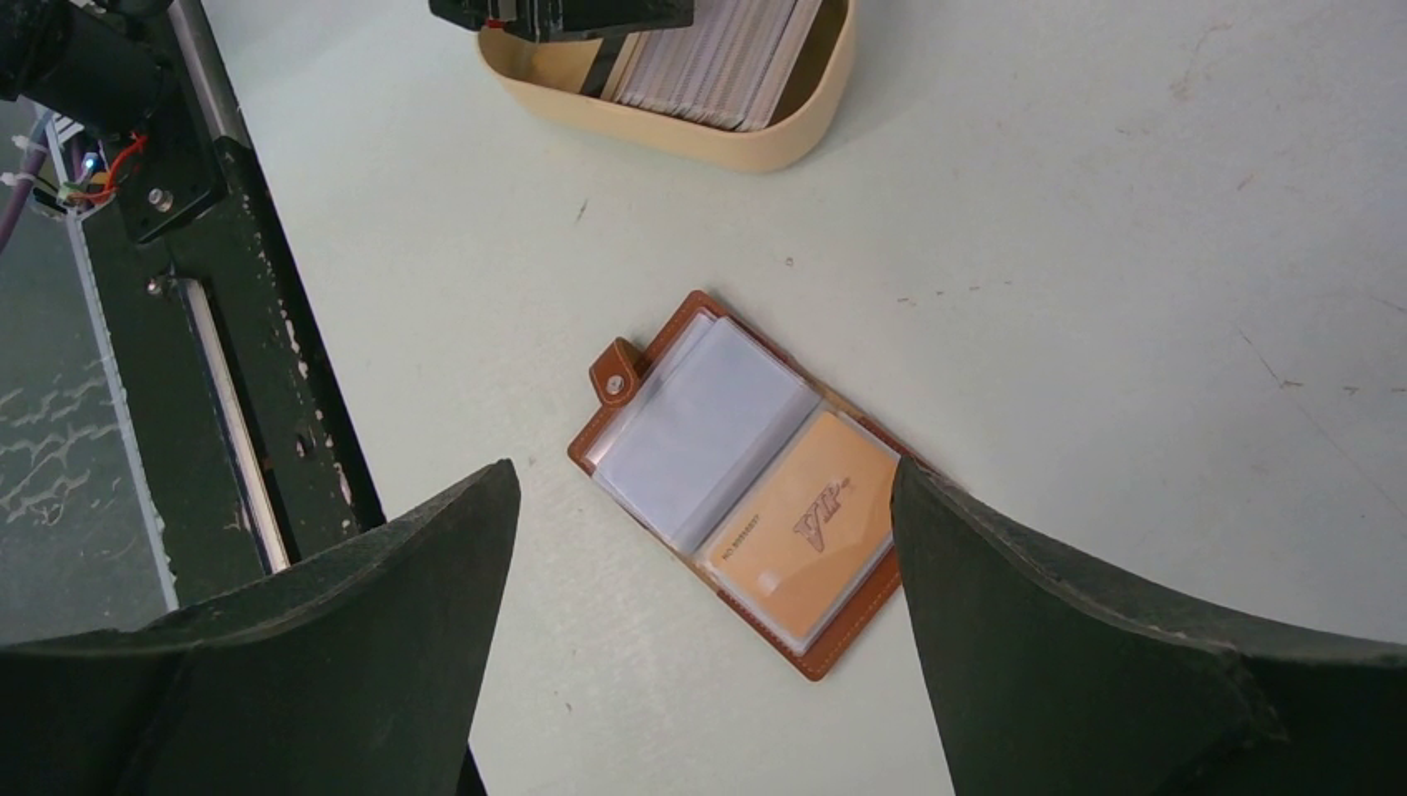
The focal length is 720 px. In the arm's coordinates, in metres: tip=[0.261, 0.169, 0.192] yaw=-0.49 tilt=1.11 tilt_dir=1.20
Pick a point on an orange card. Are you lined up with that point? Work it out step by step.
Orange card: pixel (798, 546)
Going straight down, the gripper lands at: (798, 515)
Error right in the image ≈ 0.000 m
Error up in the image ≈ -0.013 m
Image right, in the arm's axes = (cos(yaw), sin(yaw)) = (cos(-0.49), sin(-0.49)) = (0.882, -0.471)
Image up, in the arm's axes = (-sin(yaw), cos(yaw)) = (0.471, 0.882)
Move = error right · image right + error up · image up = 0.000 · (0.882, -0.471) + (-0.013) · (0.471, 0.882) = (-0.006, -0.011) m
Target = tip + move = (0.261, 0.169) + (-0.006, -0.011) = (0.255, 0.158) m
Distance to move = √((-0.006)² + (-0.011)²) = 0.013 m
Lined up (within 0.02 m)? 0.013 < 0.02, so yes
